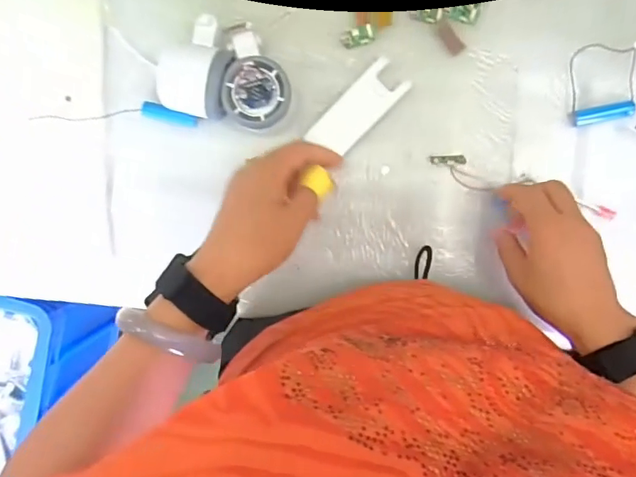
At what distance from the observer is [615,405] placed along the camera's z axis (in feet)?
0.72

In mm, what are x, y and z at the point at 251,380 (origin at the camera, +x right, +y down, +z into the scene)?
(-29, 62, 215)

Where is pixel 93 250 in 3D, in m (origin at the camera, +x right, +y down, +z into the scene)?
(-0.219, 0.012, 0.488)

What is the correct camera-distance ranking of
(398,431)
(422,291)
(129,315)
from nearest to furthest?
(398,431) → (129,315) → (422,291)

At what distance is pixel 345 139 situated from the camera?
1.498 ft

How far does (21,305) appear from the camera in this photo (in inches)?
22.47

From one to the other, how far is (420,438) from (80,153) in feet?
1.35

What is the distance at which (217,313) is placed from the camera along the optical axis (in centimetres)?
35.9

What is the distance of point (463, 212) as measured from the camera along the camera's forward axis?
0.46m

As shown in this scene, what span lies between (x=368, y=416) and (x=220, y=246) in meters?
0.18

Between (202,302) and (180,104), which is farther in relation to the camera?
(180,104)

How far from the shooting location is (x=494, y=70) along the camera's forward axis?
444 millimetres

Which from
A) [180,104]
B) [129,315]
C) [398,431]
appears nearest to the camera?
[398,431]

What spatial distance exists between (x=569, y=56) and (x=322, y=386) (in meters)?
0.39

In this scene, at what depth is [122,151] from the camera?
470 millimetres

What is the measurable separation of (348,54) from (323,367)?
331 mm

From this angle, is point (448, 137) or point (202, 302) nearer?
point (202, 302)

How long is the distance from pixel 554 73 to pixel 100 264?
0.46m

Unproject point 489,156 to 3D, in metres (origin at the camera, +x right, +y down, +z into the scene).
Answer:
(0.158, -0.075, 0.456)

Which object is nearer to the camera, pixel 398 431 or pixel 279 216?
pixel 398 431

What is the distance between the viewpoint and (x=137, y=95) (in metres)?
0.47

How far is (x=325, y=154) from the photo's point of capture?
1.249ft
